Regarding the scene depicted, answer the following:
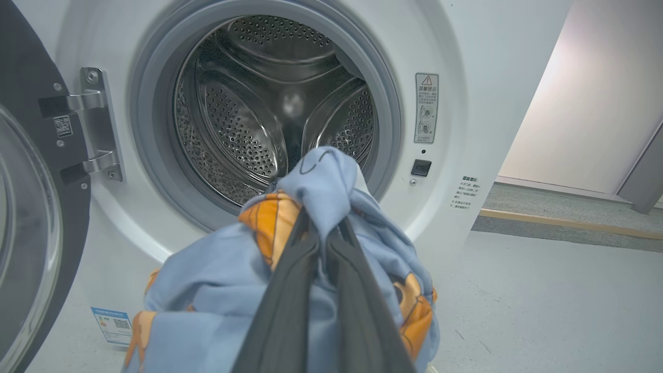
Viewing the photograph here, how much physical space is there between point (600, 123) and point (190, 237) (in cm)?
197.4

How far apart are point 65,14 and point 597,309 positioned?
1462 millimetres

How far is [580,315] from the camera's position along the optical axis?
0.793 metres

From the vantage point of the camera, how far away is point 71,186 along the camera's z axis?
0.272 meters

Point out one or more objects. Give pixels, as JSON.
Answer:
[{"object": "garment", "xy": [207, 289]}]

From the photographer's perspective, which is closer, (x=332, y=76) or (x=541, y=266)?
(x=332, y=76)

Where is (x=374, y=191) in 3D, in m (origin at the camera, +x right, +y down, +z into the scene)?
(0.060, 0.015, 0.350)

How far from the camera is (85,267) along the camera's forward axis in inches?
15.39

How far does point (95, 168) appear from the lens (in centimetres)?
29.8

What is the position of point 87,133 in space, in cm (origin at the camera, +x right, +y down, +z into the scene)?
(-29.4, -5.7, 29.4)

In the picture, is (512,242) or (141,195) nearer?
(141,195)

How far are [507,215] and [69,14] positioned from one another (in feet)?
4.783

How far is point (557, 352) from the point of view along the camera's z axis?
663 mm

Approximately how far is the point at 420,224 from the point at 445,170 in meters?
0.086

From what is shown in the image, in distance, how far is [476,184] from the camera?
33.2 centimetres

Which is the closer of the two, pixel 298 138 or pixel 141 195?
pixel 141 195

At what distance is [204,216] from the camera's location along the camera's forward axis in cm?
37.6

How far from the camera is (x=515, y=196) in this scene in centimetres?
131.7
